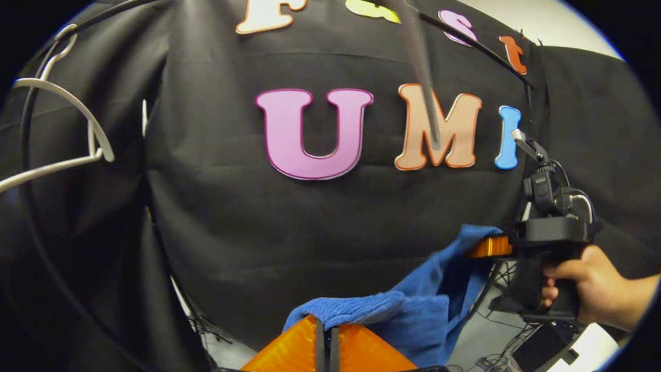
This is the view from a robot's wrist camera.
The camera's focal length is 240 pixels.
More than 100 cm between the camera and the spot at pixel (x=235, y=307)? No.
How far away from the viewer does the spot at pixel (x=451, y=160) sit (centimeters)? Estimated at 68.3 cm.
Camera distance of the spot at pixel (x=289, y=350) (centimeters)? It's about 8.2 cm away.
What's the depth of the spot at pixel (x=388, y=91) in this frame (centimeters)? The camera is 61.0 cm from the spot at pixel (x=388, y=91).
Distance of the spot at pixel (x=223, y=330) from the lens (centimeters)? Its depth is about 61.7 cm.
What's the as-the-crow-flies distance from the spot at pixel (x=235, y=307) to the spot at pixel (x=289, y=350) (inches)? 27.8 in or so.
